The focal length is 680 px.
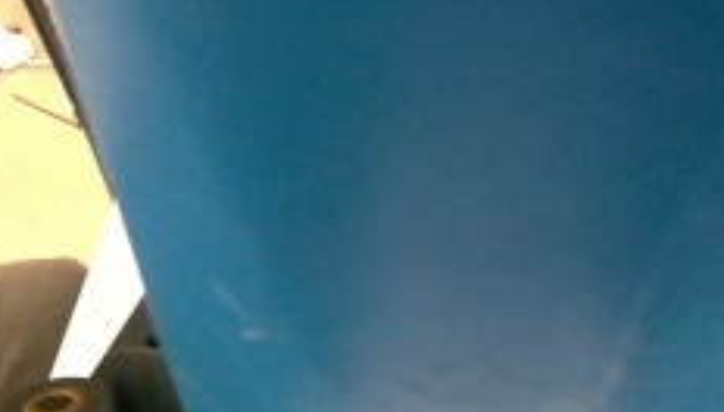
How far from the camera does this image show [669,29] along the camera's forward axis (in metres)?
0.035

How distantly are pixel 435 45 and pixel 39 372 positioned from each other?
46.4 cm

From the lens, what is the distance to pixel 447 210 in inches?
1.65

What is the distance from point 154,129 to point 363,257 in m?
0.016

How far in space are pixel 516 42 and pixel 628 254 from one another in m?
0.017

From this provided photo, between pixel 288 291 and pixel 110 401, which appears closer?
pixel 288 291

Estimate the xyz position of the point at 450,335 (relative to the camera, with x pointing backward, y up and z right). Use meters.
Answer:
(-0.049, -0.009, 0.006)

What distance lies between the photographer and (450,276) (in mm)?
45

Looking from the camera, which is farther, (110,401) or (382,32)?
(110,401)

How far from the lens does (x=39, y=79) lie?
1570mm

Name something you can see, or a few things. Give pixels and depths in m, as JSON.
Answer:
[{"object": "blue wall", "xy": [491, 182], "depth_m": 0.041}]

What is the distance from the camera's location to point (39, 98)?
1.522m

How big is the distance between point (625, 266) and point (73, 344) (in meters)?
0.328

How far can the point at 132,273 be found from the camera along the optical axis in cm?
35.6

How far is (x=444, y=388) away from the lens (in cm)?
5.3

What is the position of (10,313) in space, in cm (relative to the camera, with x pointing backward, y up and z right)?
(-43.9, -7.2, -23.4)

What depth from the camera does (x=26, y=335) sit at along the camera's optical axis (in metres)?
0.435

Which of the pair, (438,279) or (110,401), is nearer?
(438,279)
